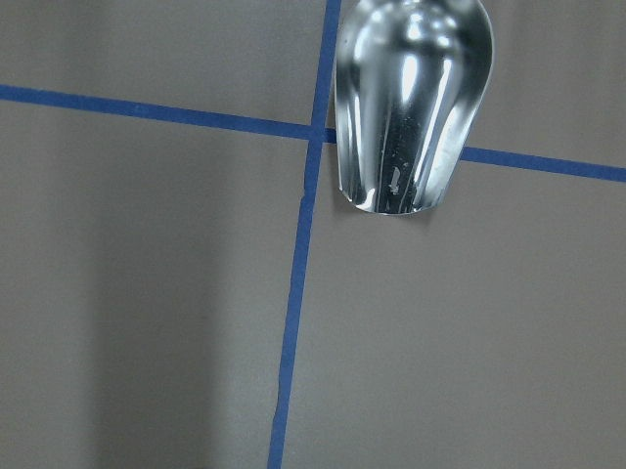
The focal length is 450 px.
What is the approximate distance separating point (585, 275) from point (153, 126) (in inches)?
12.87

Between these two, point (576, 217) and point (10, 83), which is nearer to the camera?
point (10, 83)

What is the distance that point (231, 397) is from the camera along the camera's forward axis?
1.068 feet

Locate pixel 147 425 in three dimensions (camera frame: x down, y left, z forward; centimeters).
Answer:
(13.8, 12.0, 32.4)

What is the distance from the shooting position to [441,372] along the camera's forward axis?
33.2cm

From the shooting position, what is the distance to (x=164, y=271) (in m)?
0.316

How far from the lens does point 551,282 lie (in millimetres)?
331

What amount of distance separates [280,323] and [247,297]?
3.0cm

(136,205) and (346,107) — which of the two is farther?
(136,205)

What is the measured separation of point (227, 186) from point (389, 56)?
13.6 centimetres

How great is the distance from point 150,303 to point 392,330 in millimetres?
173

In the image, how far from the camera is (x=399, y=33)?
10.74 inches

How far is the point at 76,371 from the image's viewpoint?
0.318 metres

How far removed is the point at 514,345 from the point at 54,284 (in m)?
0.332

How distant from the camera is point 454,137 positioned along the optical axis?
28.6cm

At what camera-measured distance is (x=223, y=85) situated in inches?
12.14

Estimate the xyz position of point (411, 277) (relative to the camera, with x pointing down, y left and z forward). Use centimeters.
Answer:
(3.2, -7.0, 32.5)

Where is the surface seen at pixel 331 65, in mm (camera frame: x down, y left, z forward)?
(-115, -12, 311)

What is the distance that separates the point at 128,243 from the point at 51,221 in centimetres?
5.4

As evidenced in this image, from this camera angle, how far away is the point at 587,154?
325 millimetres

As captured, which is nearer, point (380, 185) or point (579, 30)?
point (380, 185)
